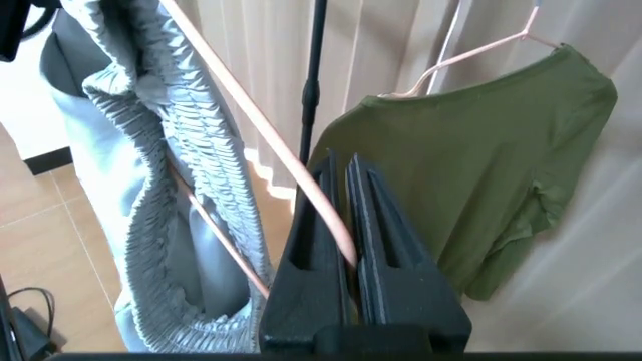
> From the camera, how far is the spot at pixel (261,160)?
Roughly 141.9 cm.
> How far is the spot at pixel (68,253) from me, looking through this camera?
Roughly 128.6 cm.
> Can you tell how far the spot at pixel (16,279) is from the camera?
Roughly 120.3 cm.
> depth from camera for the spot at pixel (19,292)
Roughly 117.3 cm.
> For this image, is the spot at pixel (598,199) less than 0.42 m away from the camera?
No.
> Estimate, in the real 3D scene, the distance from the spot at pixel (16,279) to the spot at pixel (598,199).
Roughly 179.1 cm.
